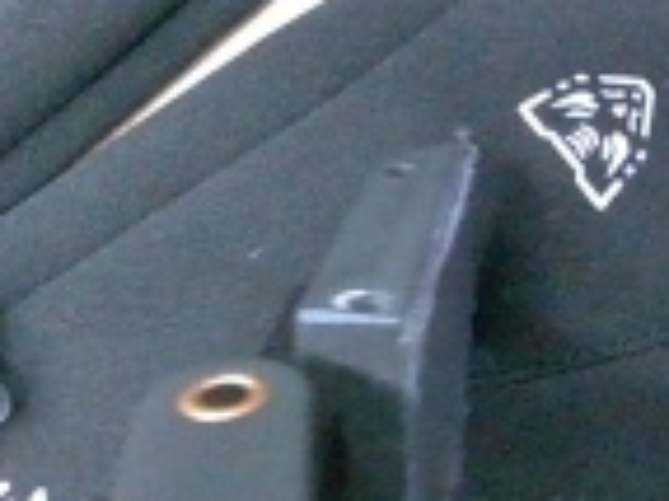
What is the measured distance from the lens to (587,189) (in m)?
0.092

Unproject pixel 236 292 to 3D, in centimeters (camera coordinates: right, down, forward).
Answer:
(-0.9, 0.4, 10.3)

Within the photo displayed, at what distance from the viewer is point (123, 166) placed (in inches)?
4.90

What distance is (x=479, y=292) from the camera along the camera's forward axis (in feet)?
0.306

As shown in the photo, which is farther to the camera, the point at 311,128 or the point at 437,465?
the point at 311,128

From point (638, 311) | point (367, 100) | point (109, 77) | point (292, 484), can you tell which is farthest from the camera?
point (109, 77)

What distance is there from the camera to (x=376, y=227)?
0.266ft

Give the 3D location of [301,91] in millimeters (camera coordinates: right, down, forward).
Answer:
(-3, -18, 119)

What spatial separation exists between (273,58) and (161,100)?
0.017 m

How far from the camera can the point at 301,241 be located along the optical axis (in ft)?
0.336

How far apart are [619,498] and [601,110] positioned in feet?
0.116

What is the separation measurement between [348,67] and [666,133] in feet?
0.131

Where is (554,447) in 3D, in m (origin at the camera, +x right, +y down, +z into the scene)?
(0.019, 0.017, 0.086)

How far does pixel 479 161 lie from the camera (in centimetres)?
9.4

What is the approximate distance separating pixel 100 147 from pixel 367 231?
0.057 meters

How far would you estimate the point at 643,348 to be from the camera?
0.086 meters

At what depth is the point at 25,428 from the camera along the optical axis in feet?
0.357

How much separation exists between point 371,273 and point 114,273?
0.055 metres

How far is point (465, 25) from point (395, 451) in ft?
0.186

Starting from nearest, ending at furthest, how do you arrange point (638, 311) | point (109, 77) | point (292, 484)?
point (292, 484)
point (638, 311)
point (109, 77)

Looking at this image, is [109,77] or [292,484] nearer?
[292,484]

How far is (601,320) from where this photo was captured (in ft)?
0.290
